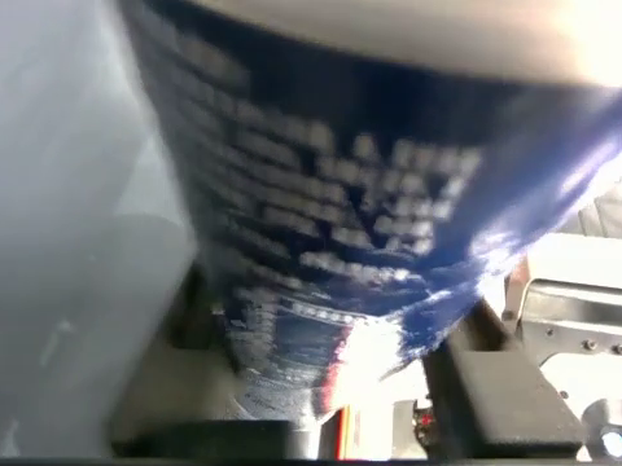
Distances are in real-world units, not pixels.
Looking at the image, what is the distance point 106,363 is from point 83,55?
22.2 centimetres

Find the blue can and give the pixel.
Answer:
(366, 194)

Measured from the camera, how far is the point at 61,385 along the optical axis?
18.7 centimetres

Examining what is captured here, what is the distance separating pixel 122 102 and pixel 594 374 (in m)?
0.427

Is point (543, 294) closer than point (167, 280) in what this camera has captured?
No

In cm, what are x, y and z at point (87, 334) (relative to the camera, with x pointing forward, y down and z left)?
(19.9, 5.0, 10.9)

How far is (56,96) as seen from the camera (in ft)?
0.887

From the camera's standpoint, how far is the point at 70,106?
26.7 cm

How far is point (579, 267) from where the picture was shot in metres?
0.411

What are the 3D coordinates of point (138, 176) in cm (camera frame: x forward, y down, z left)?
(24.8, -3.3, 10.3)

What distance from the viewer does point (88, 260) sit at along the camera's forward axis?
0.217 metres

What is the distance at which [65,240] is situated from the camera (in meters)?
0.221

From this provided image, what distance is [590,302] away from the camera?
404 mm

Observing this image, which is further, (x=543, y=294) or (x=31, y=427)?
(x=543, y=294)

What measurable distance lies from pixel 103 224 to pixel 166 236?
0.117 feet

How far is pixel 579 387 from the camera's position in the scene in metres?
0.361

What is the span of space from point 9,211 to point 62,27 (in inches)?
6.43

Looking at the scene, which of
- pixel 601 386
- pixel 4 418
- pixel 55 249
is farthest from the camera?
pixel 601 386
